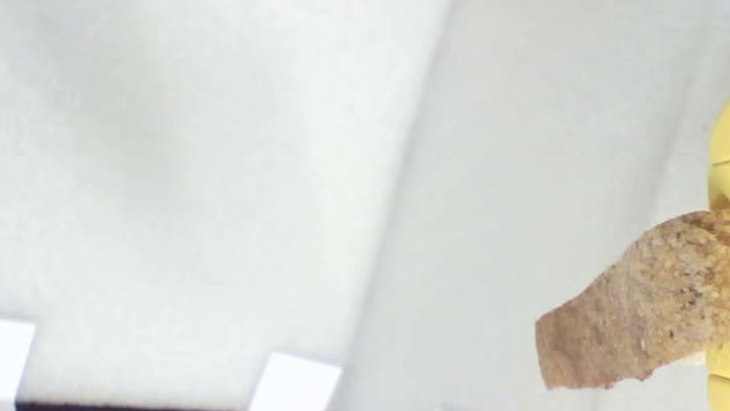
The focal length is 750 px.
What's the camera depth reading for the spot at pixel (522, 357), in cm? Roughly is fine. Format: JSON
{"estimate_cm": 54}
Identify whichever of the spot at pixel (132, 58) and the spot at pixel (245, 382) lies farther from the camera. Format: JSON
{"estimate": "spot at pixel (245, 382)"}
Say the depth of the spot at pixel (250, 263). Use cm. Roughly is fine. Format: JSON
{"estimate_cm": 57}
The spot at pixel (636, 162) to the spot at pixel (132, 58), how far, in cm? Roughly is fine. Format: JSON
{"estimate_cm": 33}
Tell me the distance between the camera and the spot at pixel (636, 162). Use cm. Roughly is fine. Format: JSON
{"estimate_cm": 51}
Estimate the camera's range to the spot at pixel (510, 234). Use cm. Roughly is fine. Format: JSON
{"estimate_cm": 57}
the depth at the spot at pixel (221, 269), in cm? Roughly is fine. Format: JSON
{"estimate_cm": 55}
